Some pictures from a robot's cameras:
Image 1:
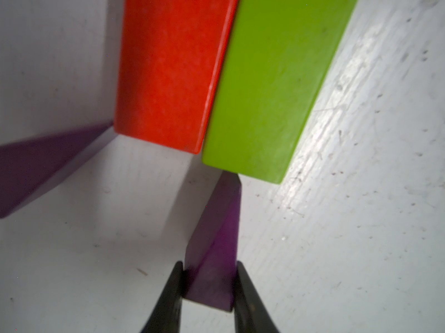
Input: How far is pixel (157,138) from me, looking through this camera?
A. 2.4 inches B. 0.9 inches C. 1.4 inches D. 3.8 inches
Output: A
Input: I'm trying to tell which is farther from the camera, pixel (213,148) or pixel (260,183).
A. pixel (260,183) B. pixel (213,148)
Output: A
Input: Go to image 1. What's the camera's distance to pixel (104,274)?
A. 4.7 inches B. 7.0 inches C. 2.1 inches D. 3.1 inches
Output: A
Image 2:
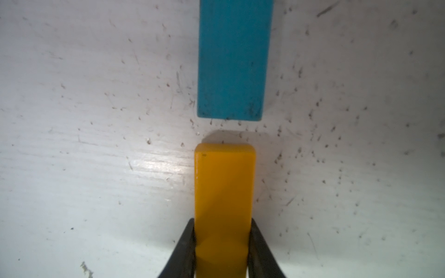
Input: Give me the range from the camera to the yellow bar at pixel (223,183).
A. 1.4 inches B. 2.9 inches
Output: B
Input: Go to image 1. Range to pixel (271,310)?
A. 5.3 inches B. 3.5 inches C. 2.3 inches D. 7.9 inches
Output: A
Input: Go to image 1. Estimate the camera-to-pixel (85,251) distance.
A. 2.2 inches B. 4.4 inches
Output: B
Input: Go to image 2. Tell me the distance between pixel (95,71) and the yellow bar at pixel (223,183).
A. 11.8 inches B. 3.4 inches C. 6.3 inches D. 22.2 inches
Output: B
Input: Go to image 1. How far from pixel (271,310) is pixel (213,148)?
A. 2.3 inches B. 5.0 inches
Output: B
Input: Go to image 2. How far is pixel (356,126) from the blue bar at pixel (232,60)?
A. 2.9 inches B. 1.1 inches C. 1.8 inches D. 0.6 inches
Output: A
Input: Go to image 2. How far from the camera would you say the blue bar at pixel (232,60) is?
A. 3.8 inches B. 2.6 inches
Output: B
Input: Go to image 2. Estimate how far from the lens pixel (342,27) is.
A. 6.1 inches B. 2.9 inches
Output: B
